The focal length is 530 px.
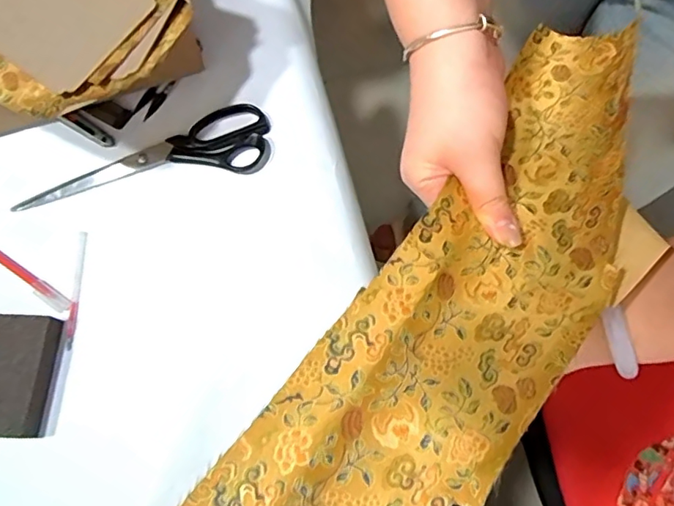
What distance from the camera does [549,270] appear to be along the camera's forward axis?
316 mm

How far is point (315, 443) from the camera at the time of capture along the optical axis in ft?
0.918

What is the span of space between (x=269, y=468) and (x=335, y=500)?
1.57 inches

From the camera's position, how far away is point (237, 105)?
53.3cm

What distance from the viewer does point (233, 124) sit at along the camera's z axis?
0.528 meters

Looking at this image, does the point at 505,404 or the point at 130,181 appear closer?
the point at 505,404

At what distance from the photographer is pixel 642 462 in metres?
0.692

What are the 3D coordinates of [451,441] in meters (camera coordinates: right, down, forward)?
(0.062, 0.101, 0.284)

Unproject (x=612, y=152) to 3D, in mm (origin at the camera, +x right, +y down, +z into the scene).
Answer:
(171, -62, 326)

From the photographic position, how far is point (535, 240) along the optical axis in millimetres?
327

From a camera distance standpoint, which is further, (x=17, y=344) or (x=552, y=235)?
(x=17, y=344)

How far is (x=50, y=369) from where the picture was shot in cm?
45.0

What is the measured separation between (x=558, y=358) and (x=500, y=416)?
0.147ft

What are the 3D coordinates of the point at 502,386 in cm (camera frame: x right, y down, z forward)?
(9.2, 7.3, 29.1)

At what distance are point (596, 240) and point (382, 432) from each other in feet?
0.549

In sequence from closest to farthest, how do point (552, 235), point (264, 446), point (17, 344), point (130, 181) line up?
point (264, 446) → point (552, 235) → point (17, 344) → point (130, 181)

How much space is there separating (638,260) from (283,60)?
406 mm

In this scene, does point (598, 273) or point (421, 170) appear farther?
point (421, 170)

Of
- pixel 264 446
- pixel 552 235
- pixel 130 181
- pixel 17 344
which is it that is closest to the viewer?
pixel 264 446

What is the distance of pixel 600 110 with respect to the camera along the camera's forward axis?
0.348 m

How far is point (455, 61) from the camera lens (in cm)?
31.7

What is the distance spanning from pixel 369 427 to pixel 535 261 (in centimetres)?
14.1

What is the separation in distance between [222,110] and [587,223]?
361mm
